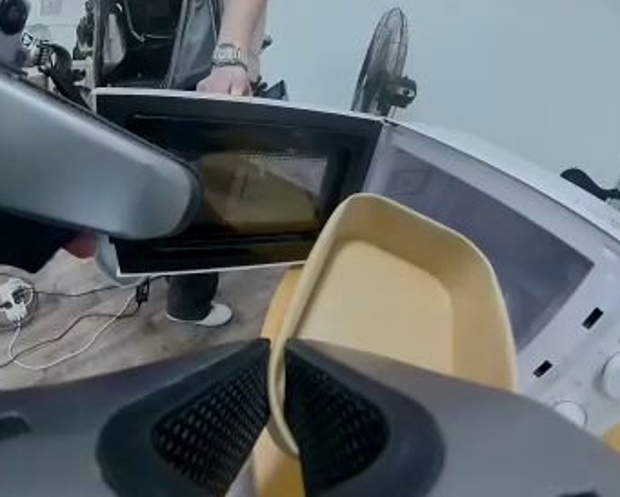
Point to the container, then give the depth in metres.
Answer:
(402, 292), 0.179 metres

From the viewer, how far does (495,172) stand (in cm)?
25.4

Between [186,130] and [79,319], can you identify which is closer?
[186,130]

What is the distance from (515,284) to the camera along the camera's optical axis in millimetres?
396

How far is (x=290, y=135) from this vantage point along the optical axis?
0.302 m

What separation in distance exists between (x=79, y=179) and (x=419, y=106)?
70.91 inches

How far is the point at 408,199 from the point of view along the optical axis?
51.8cm

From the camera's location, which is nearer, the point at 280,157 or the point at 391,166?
the point at 280,157

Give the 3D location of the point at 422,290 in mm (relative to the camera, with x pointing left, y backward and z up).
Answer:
(-77, -185, -30)

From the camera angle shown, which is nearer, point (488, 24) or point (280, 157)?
point (280, 157)

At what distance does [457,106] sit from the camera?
1382 millimetres

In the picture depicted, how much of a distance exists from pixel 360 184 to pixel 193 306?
86.1 cm

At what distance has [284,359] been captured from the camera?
0.114 m

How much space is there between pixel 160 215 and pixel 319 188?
326mm

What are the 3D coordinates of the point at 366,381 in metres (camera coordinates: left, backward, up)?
(-0.017, -0.080, -0.040)

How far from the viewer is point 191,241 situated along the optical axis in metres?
0.341

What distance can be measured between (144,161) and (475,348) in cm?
19.4

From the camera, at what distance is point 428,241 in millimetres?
183
